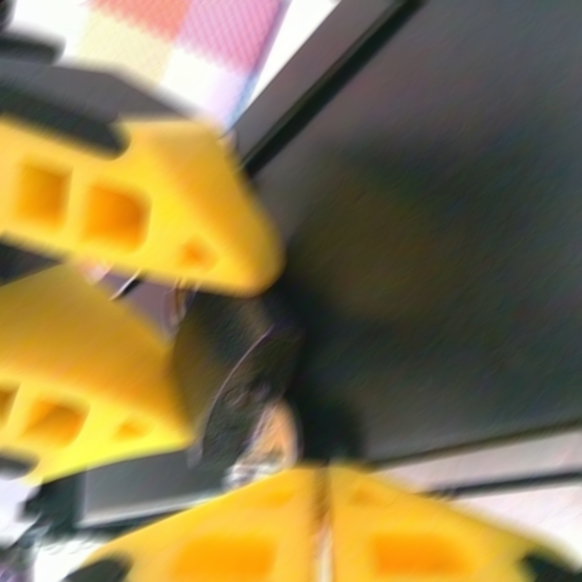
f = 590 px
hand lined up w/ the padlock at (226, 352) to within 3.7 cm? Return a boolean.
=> true
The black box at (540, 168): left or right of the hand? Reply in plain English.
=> Relative to the gripper, the black box at (540, 168) is on the right.
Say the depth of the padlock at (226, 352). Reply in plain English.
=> Looking through the camera, the padlock at (226, 352) is about 10.4 cm away.
